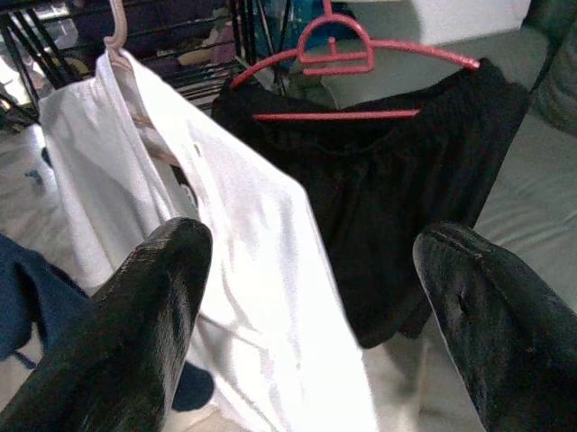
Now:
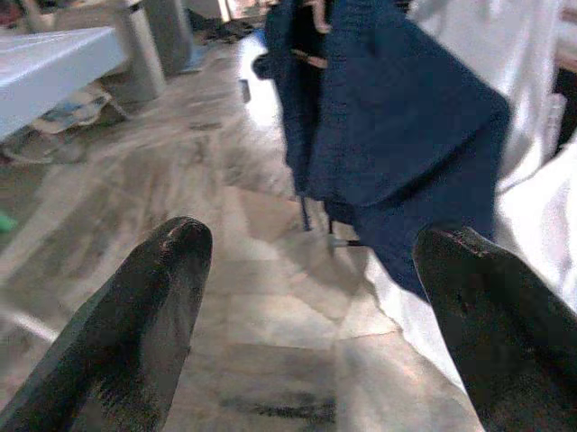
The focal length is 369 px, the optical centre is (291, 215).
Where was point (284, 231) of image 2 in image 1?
hidden
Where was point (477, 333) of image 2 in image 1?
on the gripper
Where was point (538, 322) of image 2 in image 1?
on the gripper
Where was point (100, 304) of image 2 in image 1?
on the gripper
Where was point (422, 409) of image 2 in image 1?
out of view
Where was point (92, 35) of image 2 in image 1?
out of view
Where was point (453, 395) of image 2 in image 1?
out of view
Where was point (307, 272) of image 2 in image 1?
hidden
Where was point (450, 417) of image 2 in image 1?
out of view
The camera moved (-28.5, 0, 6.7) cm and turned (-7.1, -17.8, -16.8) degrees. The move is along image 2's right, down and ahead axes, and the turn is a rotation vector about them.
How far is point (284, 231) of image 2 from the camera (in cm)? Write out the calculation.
In image 1: hidden, so can't triangulate
Depth: about 116.5 cm
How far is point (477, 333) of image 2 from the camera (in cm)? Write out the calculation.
In image 1: it moves with the camera, so can't triangulate
Depth: about 7.3 cm
